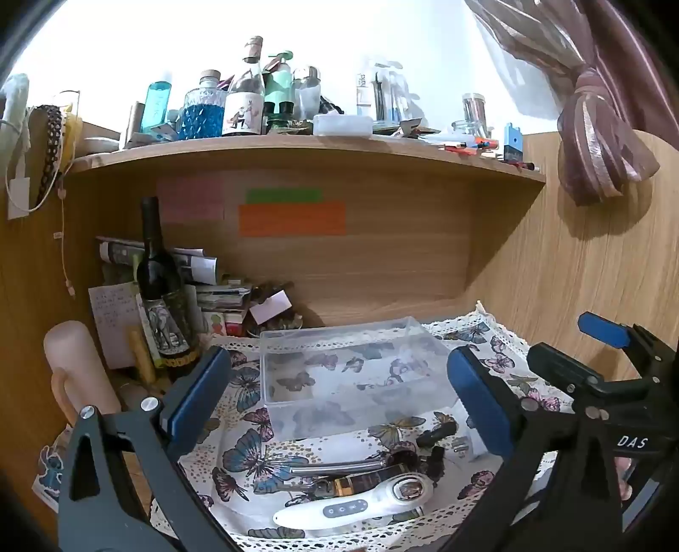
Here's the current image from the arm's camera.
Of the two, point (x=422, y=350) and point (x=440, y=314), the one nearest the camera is point (x=422, y=350).
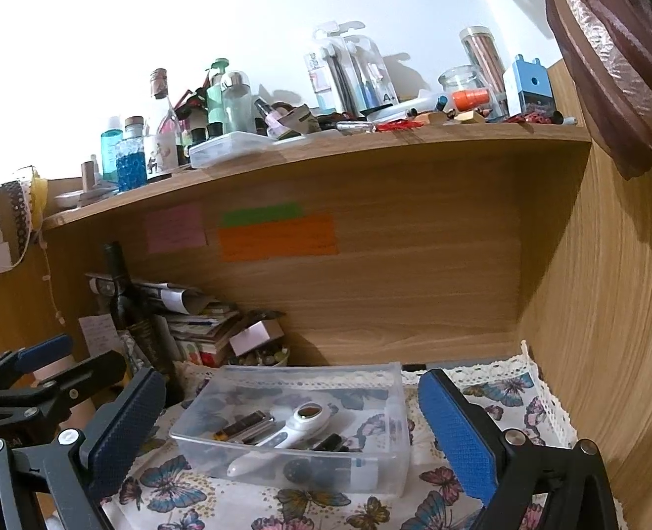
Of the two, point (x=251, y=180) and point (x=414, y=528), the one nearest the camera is point (x=414, y=528).
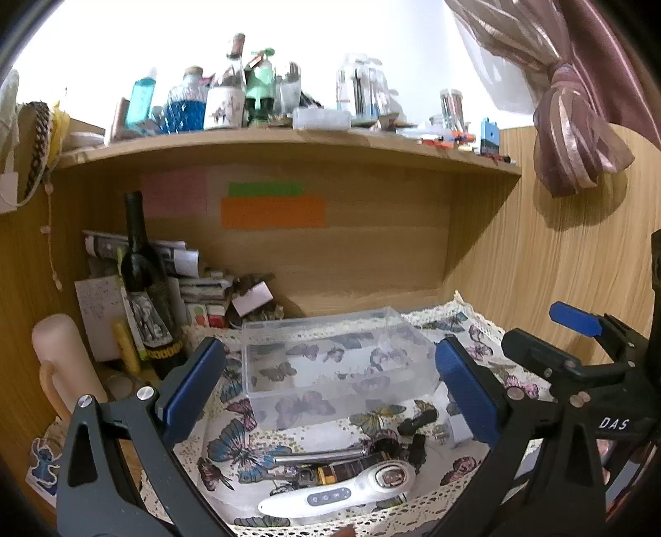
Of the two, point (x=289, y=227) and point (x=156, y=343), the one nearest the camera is point (x=156, y=343).
